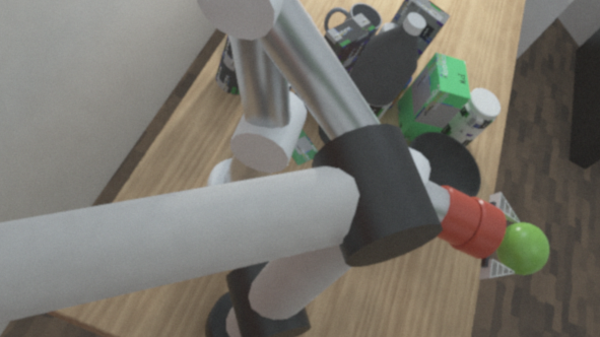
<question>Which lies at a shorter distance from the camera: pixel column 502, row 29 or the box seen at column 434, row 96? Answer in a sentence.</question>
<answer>Between pixel column 502, row 29 and the box seen at column 434, row 96, the one closer to the camera is the box seen at column 434, row 96.</answer>
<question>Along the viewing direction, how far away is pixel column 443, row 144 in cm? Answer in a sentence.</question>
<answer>The camera's distance to pixel column 443, row 144 comes out to 108.1 centimeters.</answer>
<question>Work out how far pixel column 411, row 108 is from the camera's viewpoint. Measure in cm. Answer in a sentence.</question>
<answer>The camera is separated from pixel column 411, row 108 by 107.1 centimeters.</answer>
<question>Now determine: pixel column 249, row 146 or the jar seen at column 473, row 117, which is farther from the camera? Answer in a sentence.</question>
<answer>Ranking pixel column 249, row 146 and the jar seen at column 473, row 117 by depth, the farther comes out as the jar seen at column 473, row 117.</answer>
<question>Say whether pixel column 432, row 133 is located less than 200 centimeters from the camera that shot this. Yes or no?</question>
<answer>Yes.</answer>
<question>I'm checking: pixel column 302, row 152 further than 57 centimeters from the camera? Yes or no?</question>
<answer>Yes.</answer>
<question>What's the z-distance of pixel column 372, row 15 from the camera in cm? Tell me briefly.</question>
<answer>The camera depth at pixel column 372, row 15 is 110.4 centimeters.</answer>
